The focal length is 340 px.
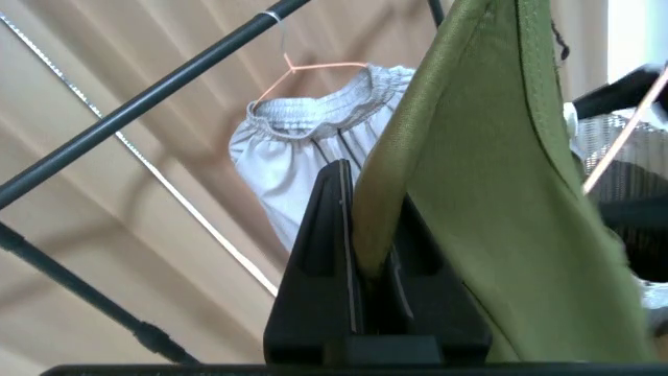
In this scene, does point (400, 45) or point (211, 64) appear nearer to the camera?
point (211, 64)

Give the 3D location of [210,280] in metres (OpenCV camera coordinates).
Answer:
(-0.275, 0.223, 0.798)

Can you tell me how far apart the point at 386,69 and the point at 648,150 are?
859 millimetres

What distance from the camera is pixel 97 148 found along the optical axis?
58.7cm

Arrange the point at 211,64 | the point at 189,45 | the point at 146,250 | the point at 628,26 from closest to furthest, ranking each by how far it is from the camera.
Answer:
the point at 211,64 → the point at 189,45 → the point at 146,250 → the point at 628,26

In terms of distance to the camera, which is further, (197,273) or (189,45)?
(197,273)

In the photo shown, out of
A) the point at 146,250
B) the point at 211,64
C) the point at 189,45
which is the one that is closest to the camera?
the point at 211,64

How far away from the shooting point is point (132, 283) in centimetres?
70.1

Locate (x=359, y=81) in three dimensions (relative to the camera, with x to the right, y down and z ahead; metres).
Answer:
(0.049, -0.158, 0.521)

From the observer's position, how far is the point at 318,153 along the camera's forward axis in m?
0.600

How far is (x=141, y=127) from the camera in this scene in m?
0.577

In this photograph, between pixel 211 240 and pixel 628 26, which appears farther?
pixel 628 26

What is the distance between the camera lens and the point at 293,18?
679 millimetres

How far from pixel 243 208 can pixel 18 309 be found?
43.6cm

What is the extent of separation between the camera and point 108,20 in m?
0.549

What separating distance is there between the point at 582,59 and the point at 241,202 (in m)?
1.226

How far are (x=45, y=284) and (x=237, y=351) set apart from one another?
471 mm

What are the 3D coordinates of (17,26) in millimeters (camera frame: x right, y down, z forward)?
(-428, -219, 473)

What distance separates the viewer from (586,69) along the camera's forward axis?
1.175m

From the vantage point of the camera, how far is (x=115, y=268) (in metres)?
0.675

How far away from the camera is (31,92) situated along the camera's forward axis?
517 mm

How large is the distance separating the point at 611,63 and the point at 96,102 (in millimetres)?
1619

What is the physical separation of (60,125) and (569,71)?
1406mm
